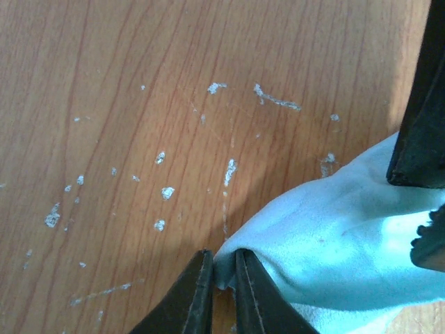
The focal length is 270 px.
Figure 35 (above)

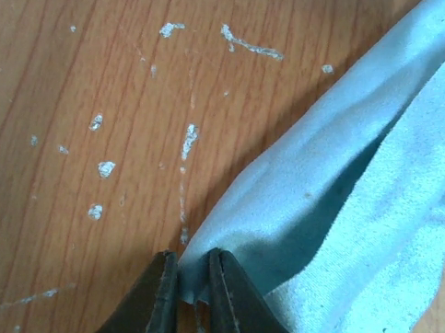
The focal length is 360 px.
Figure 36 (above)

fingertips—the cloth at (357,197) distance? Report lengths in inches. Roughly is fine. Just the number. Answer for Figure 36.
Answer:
2
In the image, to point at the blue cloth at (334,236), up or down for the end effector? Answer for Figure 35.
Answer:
up
